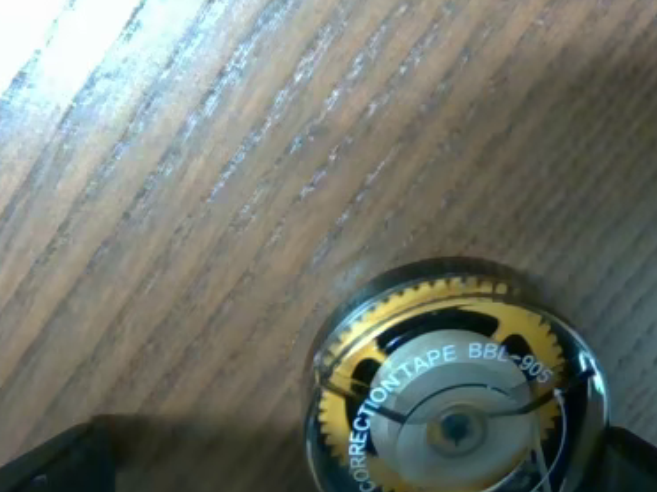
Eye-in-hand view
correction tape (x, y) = (457, 413)
